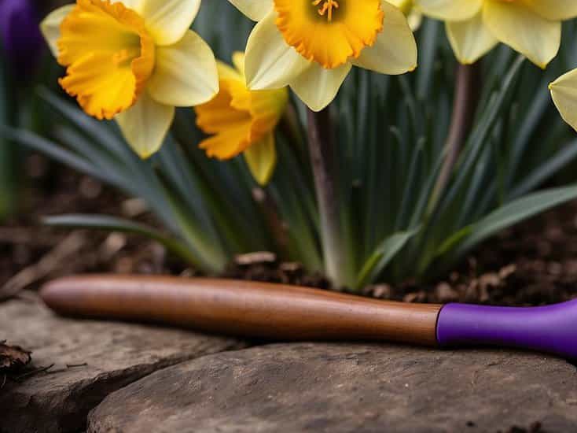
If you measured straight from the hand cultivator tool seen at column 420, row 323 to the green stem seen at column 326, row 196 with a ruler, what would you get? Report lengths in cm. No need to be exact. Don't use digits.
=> Seven centimetres.
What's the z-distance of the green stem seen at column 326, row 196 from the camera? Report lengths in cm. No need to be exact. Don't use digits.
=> Fifty-four centimetres.
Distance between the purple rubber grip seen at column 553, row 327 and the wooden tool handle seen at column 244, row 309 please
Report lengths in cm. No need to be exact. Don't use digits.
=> Twelve centimetres.
